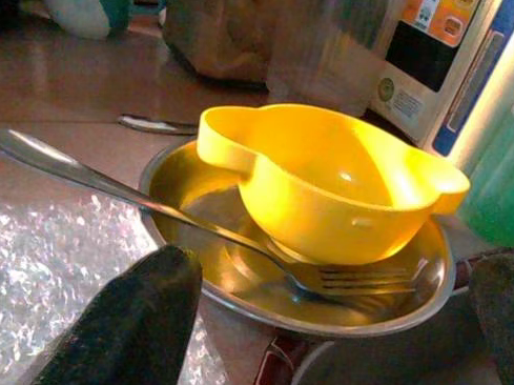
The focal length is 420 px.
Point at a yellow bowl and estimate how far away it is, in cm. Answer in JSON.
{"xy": [325, 217], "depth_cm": 18.6}
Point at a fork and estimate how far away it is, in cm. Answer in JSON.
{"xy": [325, 280], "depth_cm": 21.6}
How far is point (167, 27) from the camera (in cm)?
40.7
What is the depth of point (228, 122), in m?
0.22
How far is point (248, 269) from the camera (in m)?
0.21
